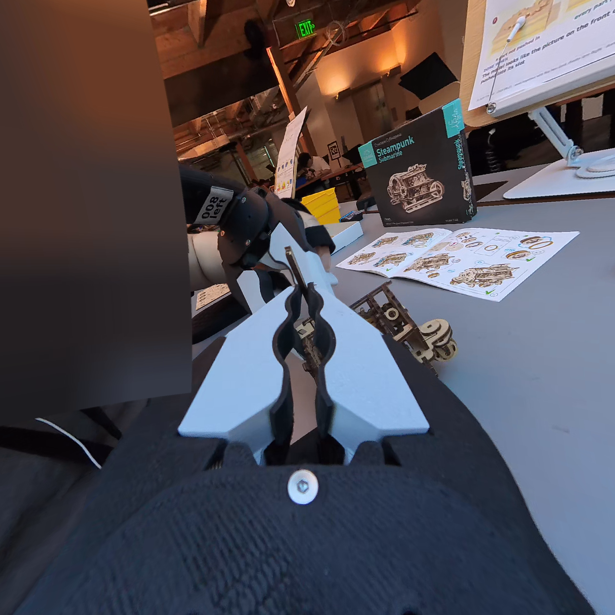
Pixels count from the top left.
Relative to the camera, the black box near column 419, row 176 sits at a depth of 44.1 cm.
Seen from the camera, the spot at column 514, row 0 lies at a depth of 33.3 cm.
Taking depth into account, the thin wooden stick near column 294, row 266 and the spot at column 514, row 0 are 50.0 cm apart.
The depth of the open booklet near column 466, row 259 is 32.7 cm.
